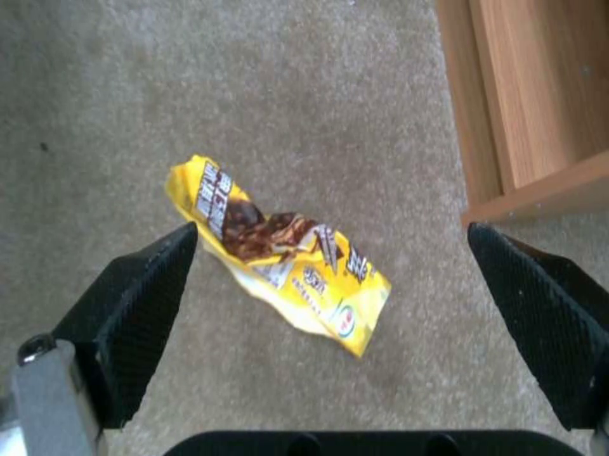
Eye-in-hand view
### Give the pixel coordinates of the wrapper.
(278, 254)

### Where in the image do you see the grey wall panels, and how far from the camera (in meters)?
no grey wall panels visible

